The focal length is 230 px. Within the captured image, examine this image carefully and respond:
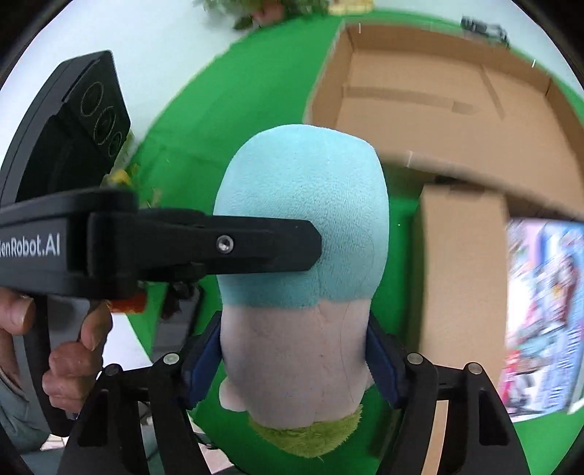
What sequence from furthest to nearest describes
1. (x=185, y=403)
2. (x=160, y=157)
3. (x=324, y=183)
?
(x=160, y=157)
(x=324, y=183)
(x=185, y=403)

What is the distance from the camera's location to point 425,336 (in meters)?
0.136

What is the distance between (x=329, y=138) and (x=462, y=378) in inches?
4.59

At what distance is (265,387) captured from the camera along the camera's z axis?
93 mm

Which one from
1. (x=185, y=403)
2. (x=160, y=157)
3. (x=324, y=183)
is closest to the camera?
(x=185, y=403)

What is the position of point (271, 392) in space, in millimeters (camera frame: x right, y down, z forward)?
(-9, 66, 93)

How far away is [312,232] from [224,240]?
3.1 cm

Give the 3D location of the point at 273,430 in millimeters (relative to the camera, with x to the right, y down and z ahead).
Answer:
(-10, 97, 96)

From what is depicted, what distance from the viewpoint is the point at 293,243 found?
0.077m

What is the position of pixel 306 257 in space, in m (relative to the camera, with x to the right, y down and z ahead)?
(0.006, 0.001, 0.080)

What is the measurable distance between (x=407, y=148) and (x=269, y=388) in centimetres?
22.7

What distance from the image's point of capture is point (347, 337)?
9.2 centimetres

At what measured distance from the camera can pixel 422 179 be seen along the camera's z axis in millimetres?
166

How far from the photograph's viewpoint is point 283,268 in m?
0.077

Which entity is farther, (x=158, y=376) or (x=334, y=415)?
(x=334, y=415)

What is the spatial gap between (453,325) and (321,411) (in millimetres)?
115

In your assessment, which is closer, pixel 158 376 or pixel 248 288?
pixel 158 376

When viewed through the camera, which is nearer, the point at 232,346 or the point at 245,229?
the point at 245,229

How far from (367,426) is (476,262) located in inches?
6.98

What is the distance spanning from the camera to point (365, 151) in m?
0.092

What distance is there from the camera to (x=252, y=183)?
0.086 m

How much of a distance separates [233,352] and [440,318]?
142 mm

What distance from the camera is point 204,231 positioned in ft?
0.198
